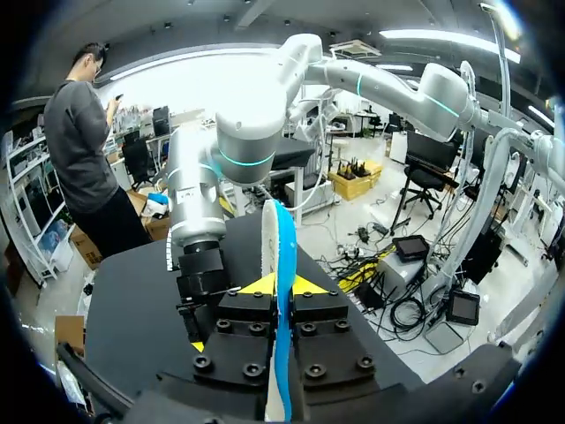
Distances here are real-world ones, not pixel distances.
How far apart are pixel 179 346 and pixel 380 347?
386mm

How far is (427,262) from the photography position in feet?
2.93

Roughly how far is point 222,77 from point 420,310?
512.4cm

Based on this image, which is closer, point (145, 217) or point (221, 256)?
point (221, 256)

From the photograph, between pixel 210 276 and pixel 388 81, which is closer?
pixel 210 276

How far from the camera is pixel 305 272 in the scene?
41.9cm

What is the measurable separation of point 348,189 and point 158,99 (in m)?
4.38

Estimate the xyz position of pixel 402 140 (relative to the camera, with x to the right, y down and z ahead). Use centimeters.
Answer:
(246.8, -141.1, 316.7)

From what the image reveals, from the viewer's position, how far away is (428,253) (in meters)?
0.88

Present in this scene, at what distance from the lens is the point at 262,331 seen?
64mm

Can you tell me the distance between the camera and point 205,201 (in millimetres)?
274

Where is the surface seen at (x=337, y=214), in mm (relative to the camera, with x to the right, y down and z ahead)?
(572, 74, 1949)

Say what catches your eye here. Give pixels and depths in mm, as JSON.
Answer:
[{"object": "insole", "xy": [282, 291], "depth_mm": 94}]

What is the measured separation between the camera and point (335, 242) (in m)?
1.59

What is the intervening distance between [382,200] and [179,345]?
7.957 feet

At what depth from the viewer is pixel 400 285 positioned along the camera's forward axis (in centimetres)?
84.3

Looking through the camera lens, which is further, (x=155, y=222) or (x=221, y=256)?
(x=155, y=222)

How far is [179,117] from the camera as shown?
3.46 meters
